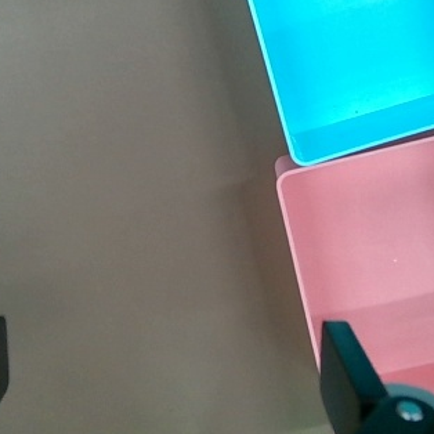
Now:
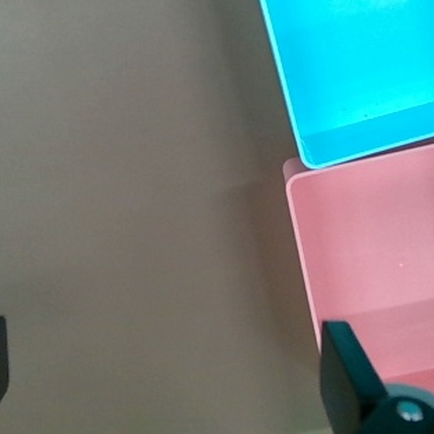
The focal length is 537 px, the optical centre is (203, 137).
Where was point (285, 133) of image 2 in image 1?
[276, 131]
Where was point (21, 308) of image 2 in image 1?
[20, 310]
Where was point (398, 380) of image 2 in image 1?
[396, 378]
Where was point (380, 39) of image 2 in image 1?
[370, 35]
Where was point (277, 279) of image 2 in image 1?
[271, 277]
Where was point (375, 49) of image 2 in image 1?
[364, 45]
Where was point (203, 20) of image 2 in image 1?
[193, 19]
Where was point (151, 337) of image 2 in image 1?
[147, 337]
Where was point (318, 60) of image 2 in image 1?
[308, 57]
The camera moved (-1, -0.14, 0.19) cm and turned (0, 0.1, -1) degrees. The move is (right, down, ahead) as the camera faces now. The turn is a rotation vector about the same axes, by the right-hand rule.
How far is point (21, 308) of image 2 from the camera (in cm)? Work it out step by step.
In image 1: (20, 310)
Lens distortion: small
Without the rotation = (20, 310) rotated by (0, -0.1, 1) degrees = (16, 307)
Disparity in x = 16 - 21 = -5 px, too small to triangulate
Estimated depth ≈ 64.0 cm
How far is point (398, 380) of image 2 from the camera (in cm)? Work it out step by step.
In image 1: (396, 378)
Lens distortion: small
Without the rotation = (396, 378) rotated by (0, -0.1, 1) degrees = (391, 381)
Disparity in x = 391 - 398 = -7 px, too small to triangulate
Estimated depth ≈ 64.9 cm
